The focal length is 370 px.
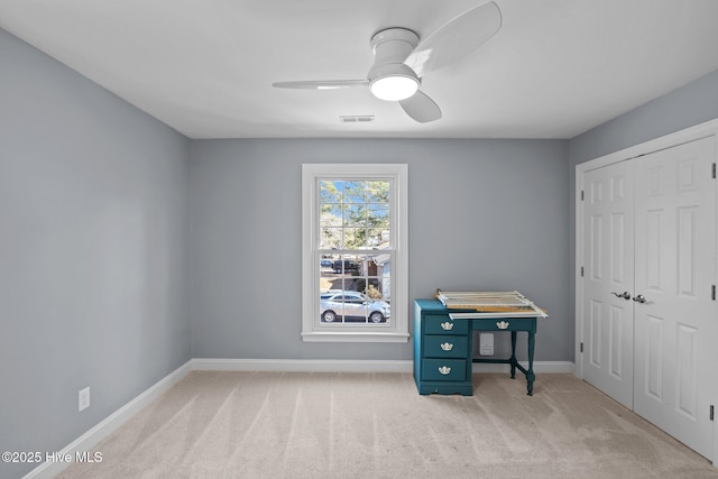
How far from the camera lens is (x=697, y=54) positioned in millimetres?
2074

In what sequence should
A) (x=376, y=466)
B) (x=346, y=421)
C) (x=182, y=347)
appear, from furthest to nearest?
(x=182, y=347), (x=346, y=421), (x=376, y=466)

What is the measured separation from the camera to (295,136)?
380 cm

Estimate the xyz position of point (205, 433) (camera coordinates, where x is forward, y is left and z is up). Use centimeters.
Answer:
(266, 109, -139)

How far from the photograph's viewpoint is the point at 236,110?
3004 millimetres

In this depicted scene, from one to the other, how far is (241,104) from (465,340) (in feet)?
8.87

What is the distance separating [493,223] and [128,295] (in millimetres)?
3397

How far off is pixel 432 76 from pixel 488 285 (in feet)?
7.57

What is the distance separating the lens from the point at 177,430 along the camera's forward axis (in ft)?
8.89

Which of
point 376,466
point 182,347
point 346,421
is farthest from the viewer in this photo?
point 182,347

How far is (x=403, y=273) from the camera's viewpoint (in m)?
3.86

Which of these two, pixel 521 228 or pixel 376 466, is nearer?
pixel 376 466

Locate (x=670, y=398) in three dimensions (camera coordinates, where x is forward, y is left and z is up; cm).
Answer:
(264, -221, -113)

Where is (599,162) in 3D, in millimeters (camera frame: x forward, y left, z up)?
(3352, -2169, 698)

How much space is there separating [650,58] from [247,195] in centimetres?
340

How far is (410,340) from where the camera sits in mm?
3887

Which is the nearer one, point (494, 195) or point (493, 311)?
point (493, 311)

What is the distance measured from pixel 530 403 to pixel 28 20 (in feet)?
13.5

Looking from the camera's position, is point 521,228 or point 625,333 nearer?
point 625,333

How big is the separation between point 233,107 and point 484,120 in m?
2.11

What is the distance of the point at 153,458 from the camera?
236cm

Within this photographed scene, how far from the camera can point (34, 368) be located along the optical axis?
2037 millimetres

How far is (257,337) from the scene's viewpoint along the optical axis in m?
3.92
